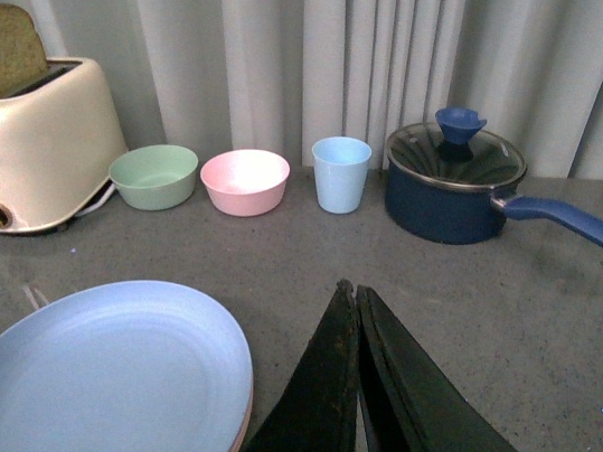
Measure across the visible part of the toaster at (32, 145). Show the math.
Real size ≈ 15.5 cm
Endpoints: (15, 92), (59, 224)
Size in the image = √((59 − 15)² + (224 − 92)²) = 139 px
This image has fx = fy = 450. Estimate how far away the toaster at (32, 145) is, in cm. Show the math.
Depth = focal length × real size ÷ size in the image = 450 × 15.5 ÷ 139 = 50.2 cm
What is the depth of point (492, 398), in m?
0.36
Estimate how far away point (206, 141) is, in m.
0.70
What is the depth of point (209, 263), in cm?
50.0
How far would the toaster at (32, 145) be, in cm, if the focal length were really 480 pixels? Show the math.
Depth = focal length × real size ÷ size in the image = 480 × 15.5 ÷ 139 = 53.5 cm
